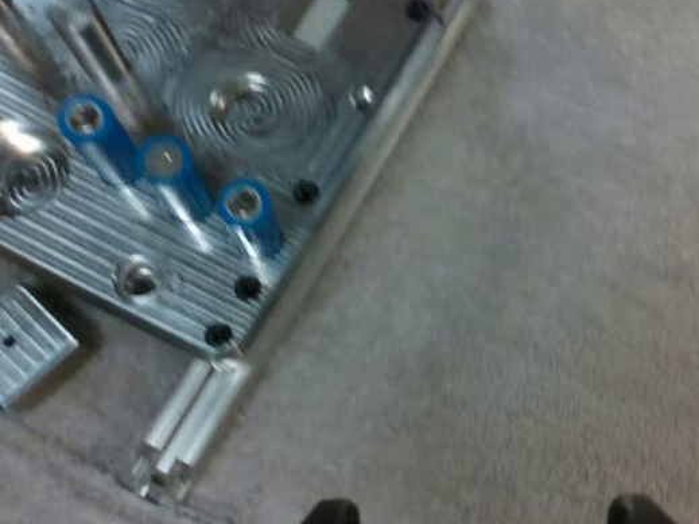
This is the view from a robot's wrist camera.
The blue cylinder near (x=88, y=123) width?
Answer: 1.7 cm
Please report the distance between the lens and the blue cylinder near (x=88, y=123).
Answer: 28.7 cm
